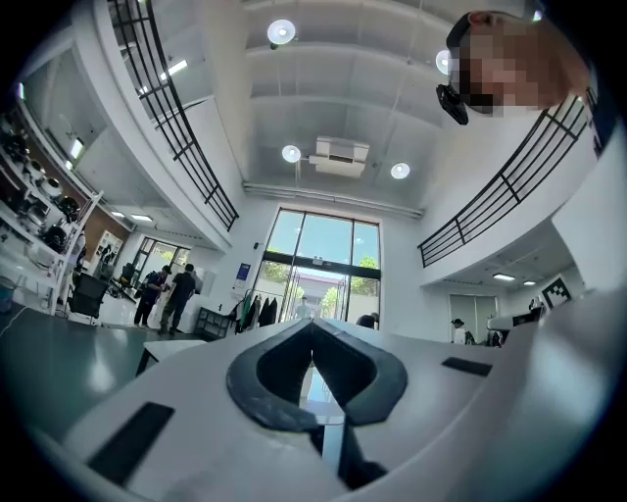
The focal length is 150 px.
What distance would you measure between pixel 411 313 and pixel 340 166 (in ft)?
15.638

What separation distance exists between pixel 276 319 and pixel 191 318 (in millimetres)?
2143

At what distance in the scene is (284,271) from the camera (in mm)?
4245

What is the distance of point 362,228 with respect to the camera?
198.59 inches

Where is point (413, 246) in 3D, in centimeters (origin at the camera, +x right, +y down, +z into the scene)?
(342.7, -1.5, 441.1)

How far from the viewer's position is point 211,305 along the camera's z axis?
11.038 ft

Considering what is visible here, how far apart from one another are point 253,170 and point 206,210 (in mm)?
2901

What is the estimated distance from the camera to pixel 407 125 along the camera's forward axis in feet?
10.113

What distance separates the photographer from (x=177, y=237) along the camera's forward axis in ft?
13.239

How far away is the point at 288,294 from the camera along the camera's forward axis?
12.999ft

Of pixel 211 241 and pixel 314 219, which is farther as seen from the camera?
pixel 314 219

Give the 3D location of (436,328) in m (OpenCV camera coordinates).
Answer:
(3.666, 2.425, 3.262)

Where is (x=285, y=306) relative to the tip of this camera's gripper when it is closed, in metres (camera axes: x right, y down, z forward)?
(-0.736, 1.563, 3.703)

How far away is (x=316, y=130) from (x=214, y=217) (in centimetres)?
387.8

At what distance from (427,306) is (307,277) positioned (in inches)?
148.99

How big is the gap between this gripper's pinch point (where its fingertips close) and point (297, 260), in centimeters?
428.7

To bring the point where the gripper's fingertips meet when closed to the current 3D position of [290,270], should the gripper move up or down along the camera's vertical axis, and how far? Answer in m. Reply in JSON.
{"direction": "down", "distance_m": 0.620}

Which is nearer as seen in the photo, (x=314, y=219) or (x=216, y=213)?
(x=216, y=213)

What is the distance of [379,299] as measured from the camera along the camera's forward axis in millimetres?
3893

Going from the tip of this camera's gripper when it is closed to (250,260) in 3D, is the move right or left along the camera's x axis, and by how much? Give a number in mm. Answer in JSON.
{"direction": "left", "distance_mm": 1776}

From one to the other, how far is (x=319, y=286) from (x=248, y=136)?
546.3 cm

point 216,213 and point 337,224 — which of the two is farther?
point 337,224

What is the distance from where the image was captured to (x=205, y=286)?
3.379 m

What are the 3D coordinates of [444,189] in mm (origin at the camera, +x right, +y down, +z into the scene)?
(4089, -1780, 3500)

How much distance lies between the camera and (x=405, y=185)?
4744 millimetres
